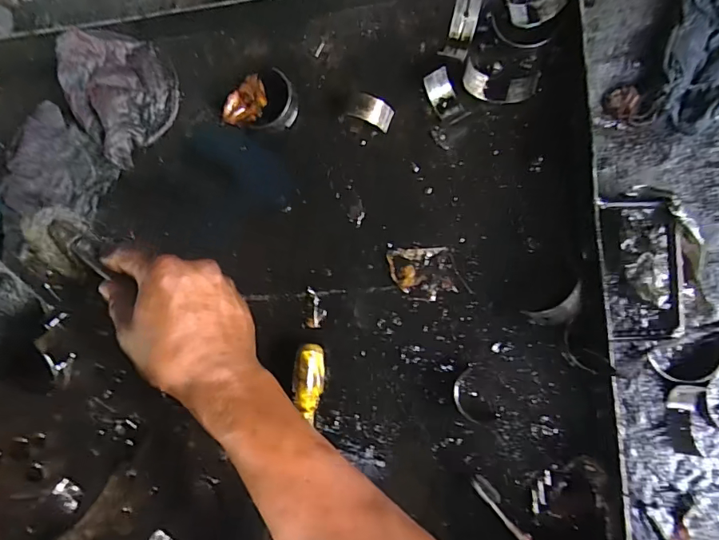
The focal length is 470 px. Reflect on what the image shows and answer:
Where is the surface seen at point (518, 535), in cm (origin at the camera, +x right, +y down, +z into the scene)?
(15.6, 26.0, 45.7)

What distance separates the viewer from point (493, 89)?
1.599 feet

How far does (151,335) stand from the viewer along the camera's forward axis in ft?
0.912

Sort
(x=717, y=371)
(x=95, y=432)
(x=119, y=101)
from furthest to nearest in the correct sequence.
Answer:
(x=119, y=101)
(x=717, y=371)
(x=95, y=432)

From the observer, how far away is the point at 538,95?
0.476m

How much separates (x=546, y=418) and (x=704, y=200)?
0.266 meters

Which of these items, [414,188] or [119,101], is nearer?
[414,188]

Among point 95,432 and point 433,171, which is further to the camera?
point 433,171

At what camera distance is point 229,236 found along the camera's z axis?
1.757ft

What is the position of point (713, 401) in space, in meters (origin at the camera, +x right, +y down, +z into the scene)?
(0.345, 0.128, 0.456)

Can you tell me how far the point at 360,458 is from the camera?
495mm

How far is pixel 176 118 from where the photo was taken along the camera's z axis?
0.560 metres

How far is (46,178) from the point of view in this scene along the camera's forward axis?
55.7 cm

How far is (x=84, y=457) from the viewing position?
28.3cm

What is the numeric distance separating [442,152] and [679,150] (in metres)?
0.234

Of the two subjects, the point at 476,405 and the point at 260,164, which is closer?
the point at 476,405

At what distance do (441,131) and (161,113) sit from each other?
1.091ft

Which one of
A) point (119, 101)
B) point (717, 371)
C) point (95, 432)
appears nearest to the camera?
point (95, 432)

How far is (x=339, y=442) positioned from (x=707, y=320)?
15.20 inches

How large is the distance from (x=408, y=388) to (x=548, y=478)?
15.9cm

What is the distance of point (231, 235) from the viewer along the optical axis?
535 millimetres

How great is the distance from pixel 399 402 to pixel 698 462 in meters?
0.291

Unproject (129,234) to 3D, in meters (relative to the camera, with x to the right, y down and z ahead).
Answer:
(-0.271, -0.042, 0.550)
